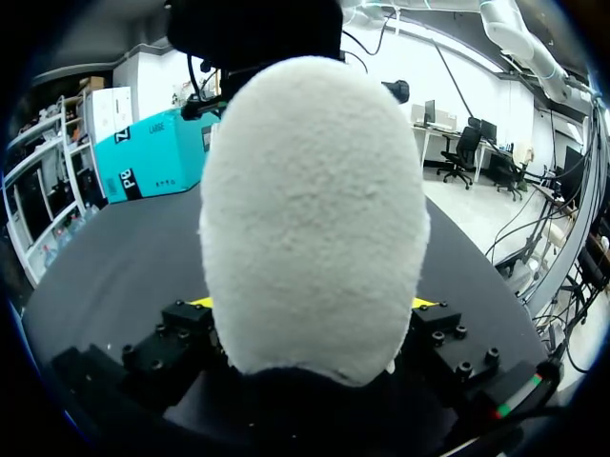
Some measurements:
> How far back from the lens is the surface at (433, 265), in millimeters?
roughly 151 mm
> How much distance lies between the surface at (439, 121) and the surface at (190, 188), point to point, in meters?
roughly 3.896 m
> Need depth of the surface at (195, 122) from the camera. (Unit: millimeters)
roughly 317 mm
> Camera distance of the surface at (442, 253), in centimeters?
roughly 16.2 cm
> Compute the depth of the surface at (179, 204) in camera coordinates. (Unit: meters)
roughly 0.275 m
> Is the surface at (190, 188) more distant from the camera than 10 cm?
yep
